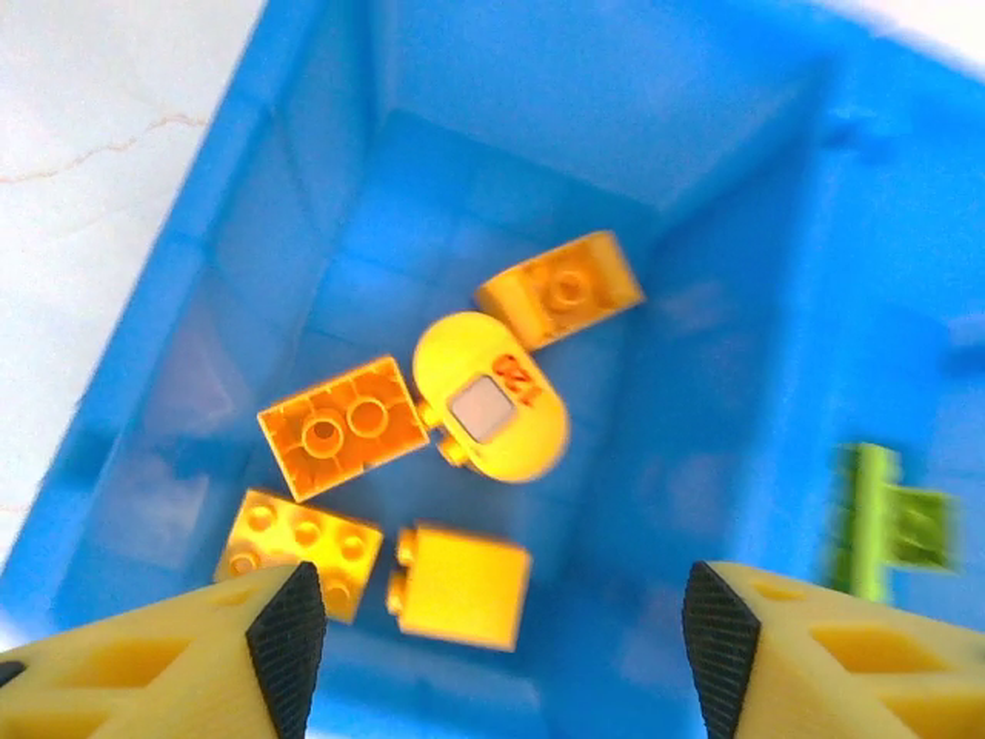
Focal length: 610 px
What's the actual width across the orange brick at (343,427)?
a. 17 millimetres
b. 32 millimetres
b

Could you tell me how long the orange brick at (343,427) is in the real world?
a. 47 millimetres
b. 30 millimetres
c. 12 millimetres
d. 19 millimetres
a

